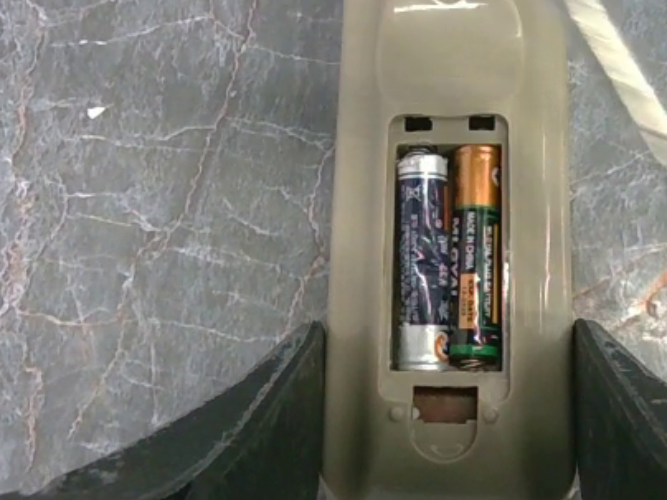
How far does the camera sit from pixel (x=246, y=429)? 0.094 meters
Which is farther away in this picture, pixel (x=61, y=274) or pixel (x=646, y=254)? Pixel (x=61, y=274)
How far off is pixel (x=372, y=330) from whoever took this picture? 0.136 meters
